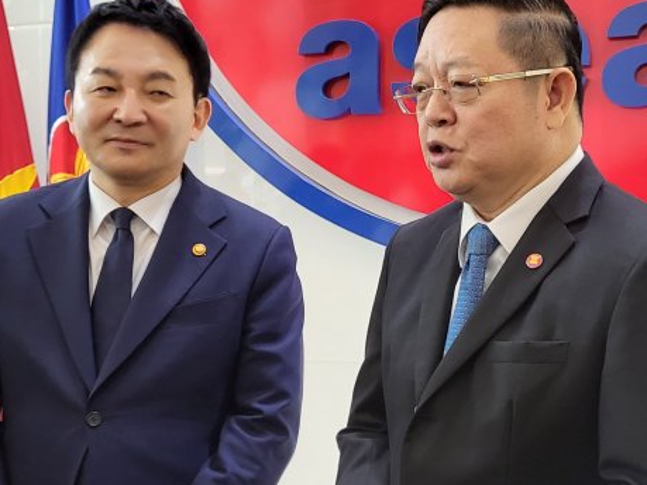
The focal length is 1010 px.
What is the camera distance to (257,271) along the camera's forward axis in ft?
5.22

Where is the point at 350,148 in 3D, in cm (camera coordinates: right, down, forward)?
(8, -28, 303)

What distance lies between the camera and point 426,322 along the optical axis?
1280 mm

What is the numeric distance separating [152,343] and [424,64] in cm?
58

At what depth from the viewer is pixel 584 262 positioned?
1149 mm

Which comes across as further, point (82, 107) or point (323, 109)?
point (323, 109)

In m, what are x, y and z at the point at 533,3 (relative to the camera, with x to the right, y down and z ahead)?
(0.26, -0.29, 1.25)

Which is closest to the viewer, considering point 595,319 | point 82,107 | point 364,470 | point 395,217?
point 595,319

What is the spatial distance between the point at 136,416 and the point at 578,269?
703 mm

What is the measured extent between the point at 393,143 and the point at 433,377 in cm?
185

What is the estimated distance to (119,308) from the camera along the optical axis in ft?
5.07

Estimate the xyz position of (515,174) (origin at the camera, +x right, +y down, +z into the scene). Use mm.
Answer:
(238, -84, 1250)

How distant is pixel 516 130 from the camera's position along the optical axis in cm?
123

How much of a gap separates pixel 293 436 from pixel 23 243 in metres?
0.52

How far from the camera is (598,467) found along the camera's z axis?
112cm

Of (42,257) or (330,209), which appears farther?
(330,209)

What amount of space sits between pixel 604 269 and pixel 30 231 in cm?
92

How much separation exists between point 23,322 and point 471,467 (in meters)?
0.75

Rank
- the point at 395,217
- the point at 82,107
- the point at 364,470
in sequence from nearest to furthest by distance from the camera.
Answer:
1. the point at 364,470
2. the point at 82,107
3. the point at 395,217

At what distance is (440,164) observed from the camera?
126 centimetres

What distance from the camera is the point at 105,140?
5.16 feet

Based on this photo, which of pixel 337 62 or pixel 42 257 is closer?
pixel 42 257

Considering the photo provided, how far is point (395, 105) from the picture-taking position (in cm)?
301
